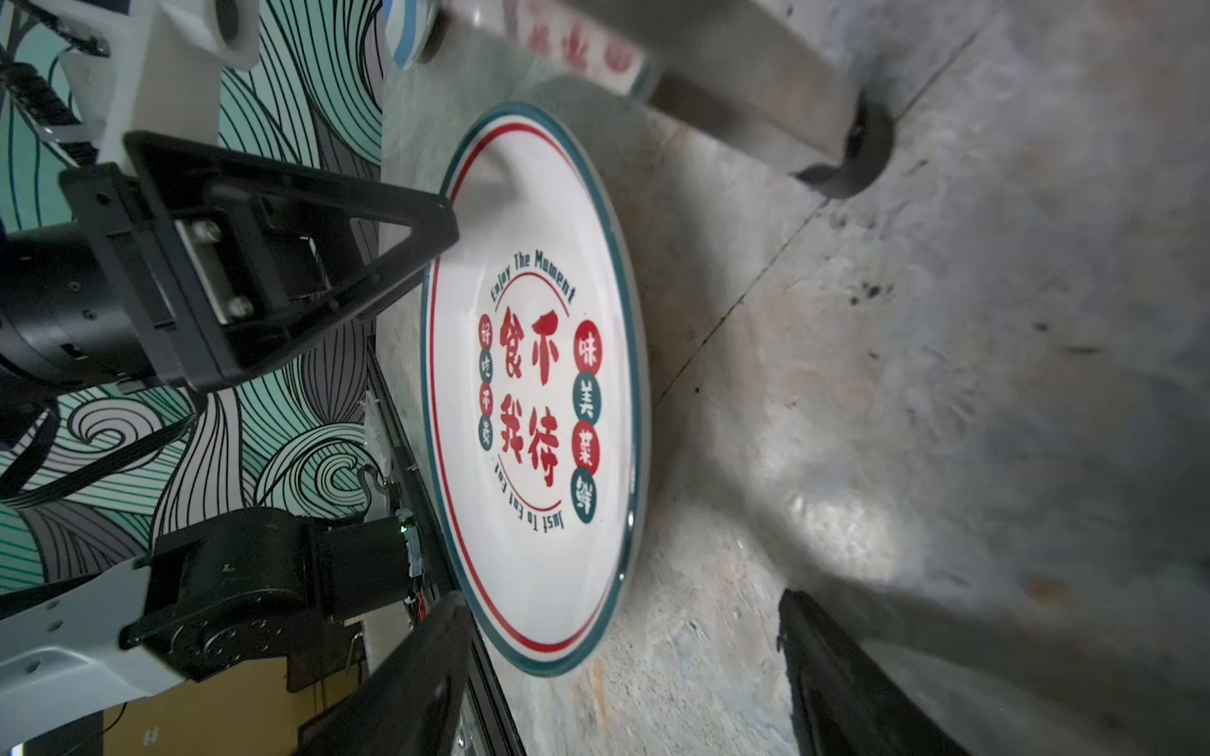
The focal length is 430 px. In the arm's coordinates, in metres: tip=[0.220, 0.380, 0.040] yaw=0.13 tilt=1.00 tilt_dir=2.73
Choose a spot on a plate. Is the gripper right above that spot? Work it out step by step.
Plate: at (535, 350)
Where the gripper would land: (713, 571)
Offset right in the picture: about -0.087 m
Offset up in the picture: about 0.057 m
Picture right, in the arm's axes = (cos(yaw), sin(yaw)) = (cos(0.13), sin(0.13)) = (0.992, 0.130)
Picture up, in the arm's axes = (-sin(yaw), cos(yaw)) = (-0.130, 0.992)
Move = offset right * picture right + offset up * picture up = -0.087 * (0.992, 0.130) + 0.057 * (-0.130, 0.992) = (-0.094, 0.045) m
Target = tip + move = (0.220, 0.380) + (-0.094, 0.045) = (0.126, 0.425) m
Distance to move = sqrt((-0.094)^2 + 0.045^2) = 0.104 m
Lined up (within 0.02 m)? 0.104 >= 0.02, so no
